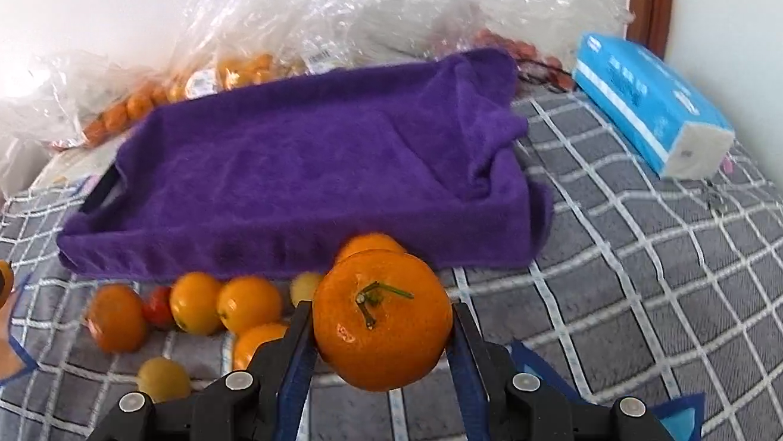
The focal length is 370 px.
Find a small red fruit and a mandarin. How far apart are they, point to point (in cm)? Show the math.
Small red fruit: pixel (160, 306), depth ≈ 17.3 cm
Mandarin: pixel (383, 326), depth ≈ 9.4 cm
Gap across the image ≈ 12.5 cm
Depth gap = 17.3 - 9.4 = 7.9 cm
Distance = √(gap across the image² + depth gap²) = √(12.5² + 7.9²) = 14.8 cm
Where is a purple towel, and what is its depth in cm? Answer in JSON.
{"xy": [317, 165], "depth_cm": 27.2}
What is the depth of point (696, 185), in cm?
21.5
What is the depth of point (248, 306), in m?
0.164
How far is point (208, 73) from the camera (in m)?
0.389
